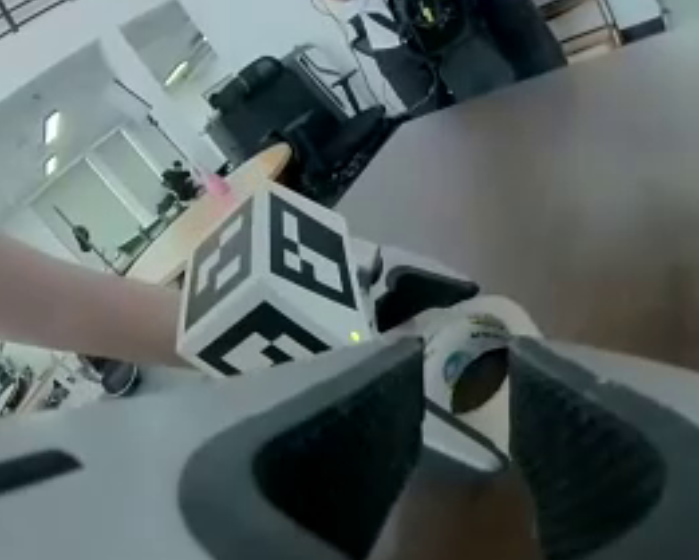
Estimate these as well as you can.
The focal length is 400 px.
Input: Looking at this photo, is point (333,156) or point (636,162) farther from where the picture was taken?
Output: point (333,156)
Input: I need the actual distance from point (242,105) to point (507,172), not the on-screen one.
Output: about 2.824 meters
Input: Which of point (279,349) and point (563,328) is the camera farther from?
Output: point (563,328)
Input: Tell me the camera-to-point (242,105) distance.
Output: about 2.866 meters
